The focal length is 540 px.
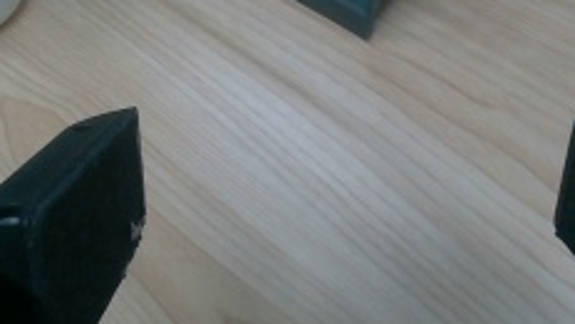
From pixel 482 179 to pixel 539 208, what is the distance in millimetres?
22

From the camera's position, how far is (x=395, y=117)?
0.696 feet

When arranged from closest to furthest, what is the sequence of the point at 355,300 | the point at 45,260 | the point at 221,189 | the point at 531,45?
1. the point at 45,260
2. the point at 355,300
3. the point at 221,189
4. the point at 531,45

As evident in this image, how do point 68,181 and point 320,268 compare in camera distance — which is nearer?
point 68,181

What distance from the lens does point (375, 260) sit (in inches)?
7.15

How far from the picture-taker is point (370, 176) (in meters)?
0.198

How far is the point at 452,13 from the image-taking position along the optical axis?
242 millimetres

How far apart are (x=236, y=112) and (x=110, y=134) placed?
0.436 feet

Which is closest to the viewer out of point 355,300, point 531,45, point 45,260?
point 45,260

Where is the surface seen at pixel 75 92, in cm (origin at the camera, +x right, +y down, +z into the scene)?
(-8.5, -2.8, 21.7)

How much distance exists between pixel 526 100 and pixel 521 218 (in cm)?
5.5

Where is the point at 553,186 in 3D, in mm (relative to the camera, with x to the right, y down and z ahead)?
(98, 9, 196)

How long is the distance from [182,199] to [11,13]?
12.1 cm

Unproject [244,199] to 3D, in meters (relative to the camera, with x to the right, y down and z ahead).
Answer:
(-0.015, 0.013, 0.193)

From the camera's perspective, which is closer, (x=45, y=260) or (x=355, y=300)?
(x=45, y=260)

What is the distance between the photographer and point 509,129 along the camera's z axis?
0.209 m

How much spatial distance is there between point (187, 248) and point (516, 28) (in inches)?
6.79

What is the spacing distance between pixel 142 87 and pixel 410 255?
0.123 meters

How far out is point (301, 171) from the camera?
7.84 inches

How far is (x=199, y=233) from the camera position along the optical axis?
0.611 ft

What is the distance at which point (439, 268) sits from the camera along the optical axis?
0.592ft

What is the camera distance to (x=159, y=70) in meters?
0.223

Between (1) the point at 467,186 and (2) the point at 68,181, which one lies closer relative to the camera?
(2) the point at 68,181
